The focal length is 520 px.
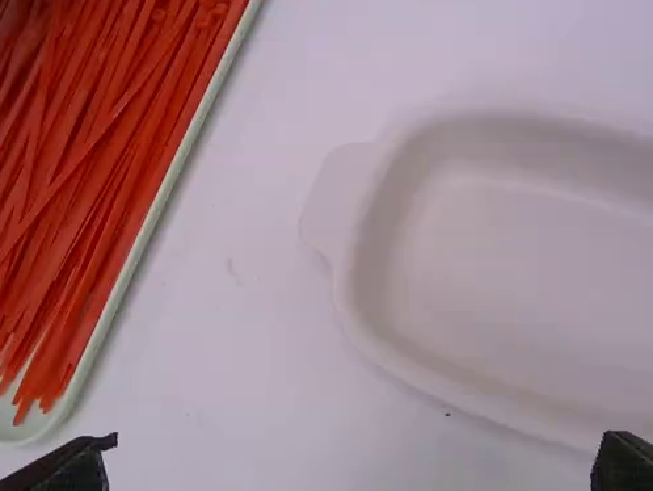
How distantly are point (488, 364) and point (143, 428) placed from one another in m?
0.183

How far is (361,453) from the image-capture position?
0.805 ft

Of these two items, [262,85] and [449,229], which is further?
[262,85]

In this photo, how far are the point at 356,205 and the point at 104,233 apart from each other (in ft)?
0.515

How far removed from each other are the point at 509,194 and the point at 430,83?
85mm

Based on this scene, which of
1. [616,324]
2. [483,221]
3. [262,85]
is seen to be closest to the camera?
[616,324]

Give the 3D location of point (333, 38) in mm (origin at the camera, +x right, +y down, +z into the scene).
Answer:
(5, -130, 331)

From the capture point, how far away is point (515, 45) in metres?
0.302

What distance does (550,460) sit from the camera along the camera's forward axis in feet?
0.742

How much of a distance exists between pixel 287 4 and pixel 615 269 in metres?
0.260

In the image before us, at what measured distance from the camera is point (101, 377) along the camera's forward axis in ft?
0.947

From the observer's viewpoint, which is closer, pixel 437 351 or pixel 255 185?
pixel 437 351

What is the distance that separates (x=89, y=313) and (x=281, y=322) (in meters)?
0.112

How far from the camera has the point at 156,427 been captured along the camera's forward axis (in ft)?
0.894

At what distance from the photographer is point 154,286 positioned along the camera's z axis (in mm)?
300

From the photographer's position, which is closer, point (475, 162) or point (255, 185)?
point (475, 162)

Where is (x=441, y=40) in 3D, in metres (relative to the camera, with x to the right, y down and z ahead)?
(0.070, -0.124, 0.314)

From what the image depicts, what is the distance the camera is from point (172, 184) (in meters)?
0.315

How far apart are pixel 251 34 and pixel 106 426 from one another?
25.4 cm

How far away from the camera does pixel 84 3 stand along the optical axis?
36.2 cm

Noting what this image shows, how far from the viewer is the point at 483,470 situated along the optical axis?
23.1 centimetres

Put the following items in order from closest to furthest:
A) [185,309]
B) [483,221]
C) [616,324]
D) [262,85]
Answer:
[616,324] < [483,221] < [185,309] < [262,85]

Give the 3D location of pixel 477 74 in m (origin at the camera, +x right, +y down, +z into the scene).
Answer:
(0.088, -0.099, 0.301)
